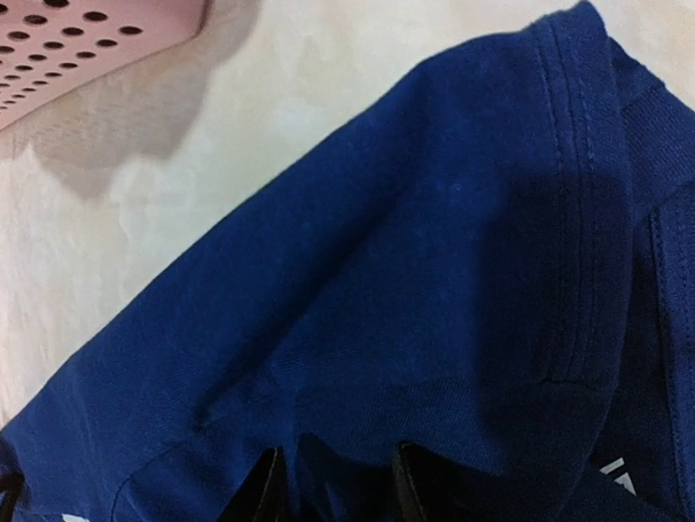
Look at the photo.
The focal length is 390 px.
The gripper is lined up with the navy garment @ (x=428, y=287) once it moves 2.1 cm to the right and 4.3 cm up.
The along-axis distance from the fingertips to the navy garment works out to 1.9 cm.
